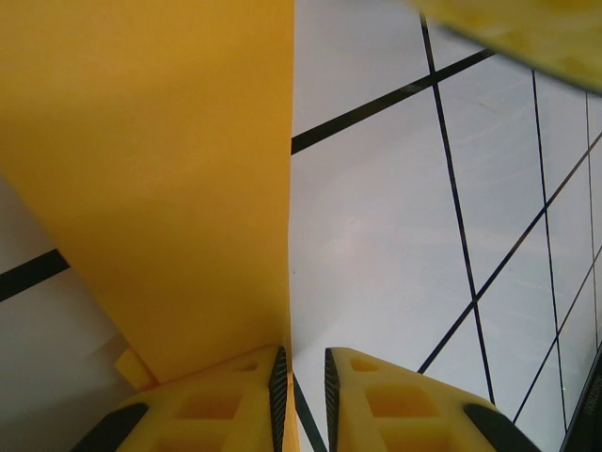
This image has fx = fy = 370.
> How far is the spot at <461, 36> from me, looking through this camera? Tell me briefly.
Looks like 14.7 centimetres.
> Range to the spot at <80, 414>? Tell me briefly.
I'd estimate 6.8 centimetres.
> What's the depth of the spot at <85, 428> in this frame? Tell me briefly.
That's 6.9 centimetres.
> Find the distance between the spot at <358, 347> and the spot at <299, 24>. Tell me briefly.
Around 9.5 centimetres, point to point.
